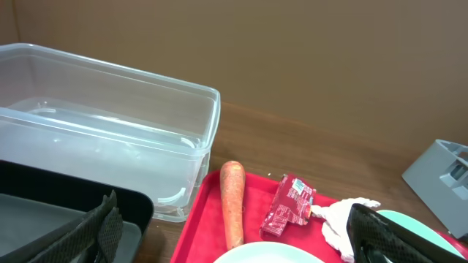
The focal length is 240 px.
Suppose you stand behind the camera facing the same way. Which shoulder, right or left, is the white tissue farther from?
left
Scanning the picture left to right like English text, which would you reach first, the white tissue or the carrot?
the carrot
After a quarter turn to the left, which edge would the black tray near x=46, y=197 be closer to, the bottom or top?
bottom
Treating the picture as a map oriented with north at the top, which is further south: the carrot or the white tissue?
the white tissue
